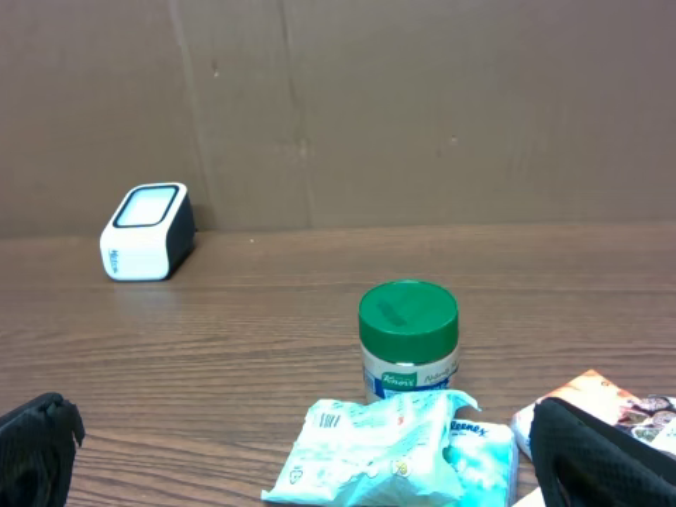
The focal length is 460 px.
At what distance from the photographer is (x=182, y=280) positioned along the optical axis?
1.798 ft

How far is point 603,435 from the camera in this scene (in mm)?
77

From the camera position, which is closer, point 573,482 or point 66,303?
point 573,482

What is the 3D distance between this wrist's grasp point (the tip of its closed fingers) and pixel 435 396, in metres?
0.20

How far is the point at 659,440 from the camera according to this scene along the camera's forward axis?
251 mm

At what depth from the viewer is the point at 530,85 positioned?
527 mm

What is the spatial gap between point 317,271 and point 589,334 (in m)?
0.28

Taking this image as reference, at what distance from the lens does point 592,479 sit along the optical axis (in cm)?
7.8

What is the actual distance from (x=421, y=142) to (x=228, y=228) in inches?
12.00

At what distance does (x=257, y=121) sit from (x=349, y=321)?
0.31m

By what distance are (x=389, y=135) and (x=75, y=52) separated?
44.0cm

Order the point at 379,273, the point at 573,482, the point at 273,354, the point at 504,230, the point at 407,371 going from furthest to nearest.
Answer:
the point at 504,230 → the point at 379,273 → the point at 273,354 → the point at 407,371 → the point at 573,482

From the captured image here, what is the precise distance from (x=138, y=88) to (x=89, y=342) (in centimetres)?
35.4

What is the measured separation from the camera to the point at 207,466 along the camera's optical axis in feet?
0.99

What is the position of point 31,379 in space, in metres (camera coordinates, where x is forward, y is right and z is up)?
(0.402, -0.282, -0.116)

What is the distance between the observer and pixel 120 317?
48.4 cm

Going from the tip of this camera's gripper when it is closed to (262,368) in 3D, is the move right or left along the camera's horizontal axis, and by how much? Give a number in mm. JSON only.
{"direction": "left", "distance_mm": 59}

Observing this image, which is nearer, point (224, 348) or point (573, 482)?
point (573, 482)

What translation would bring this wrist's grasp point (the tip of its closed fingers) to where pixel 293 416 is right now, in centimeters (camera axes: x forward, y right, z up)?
(24.3, -2.8, -8.6)

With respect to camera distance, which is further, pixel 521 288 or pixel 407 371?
pixel 521 288

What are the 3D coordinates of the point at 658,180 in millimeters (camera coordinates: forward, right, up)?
(552, 374, 85)

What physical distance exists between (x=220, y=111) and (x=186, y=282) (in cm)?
23.2

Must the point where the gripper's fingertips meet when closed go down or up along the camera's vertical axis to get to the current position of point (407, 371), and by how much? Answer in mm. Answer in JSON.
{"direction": "down", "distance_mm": 39}

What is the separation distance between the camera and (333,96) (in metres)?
0.57

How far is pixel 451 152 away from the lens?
0.57 meters

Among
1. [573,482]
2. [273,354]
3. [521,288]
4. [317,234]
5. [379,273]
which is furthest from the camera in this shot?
[317,234]

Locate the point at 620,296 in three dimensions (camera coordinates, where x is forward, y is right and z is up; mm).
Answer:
(436, 261, -40)
